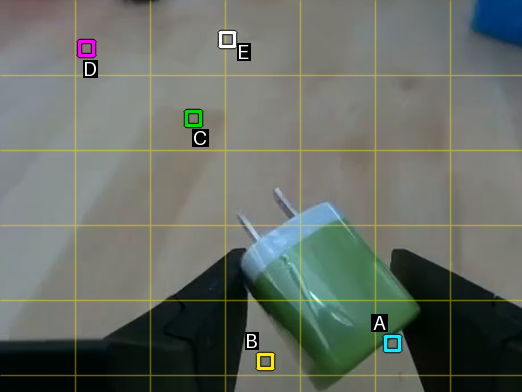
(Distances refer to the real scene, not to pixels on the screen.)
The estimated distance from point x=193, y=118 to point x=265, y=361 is 150 mm.
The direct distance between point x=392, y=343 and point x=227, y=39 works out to 246 mm.
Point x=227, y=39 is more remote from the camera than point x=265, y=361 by 146 mm.
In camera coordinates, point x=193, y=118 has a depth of 233 mm.
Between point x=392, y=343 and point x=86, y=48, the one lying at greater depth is point x=86, y=48.
